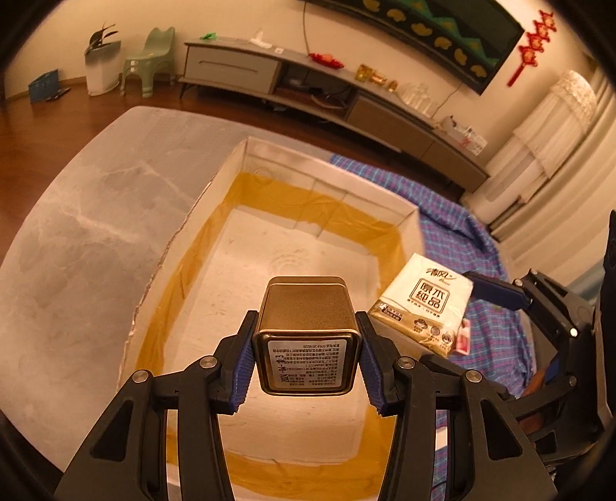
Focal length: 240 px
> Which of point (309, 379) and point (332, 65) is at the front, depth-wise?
Point (309, 379).
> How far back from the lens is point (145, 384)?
5.7 centimetres.
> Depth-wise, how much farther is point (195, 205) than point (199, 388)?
11.3 centimetres.
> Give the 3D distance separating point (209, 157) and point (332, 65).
135.1 centimetres.
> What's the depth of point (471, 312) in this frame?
39.8 centimetres.
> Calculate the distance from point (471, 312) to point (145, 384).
53.2 centimetres.
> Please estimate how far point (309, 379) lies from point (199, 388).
5.1 centimetres.
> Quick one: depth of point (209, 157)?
37.7 centimetres.
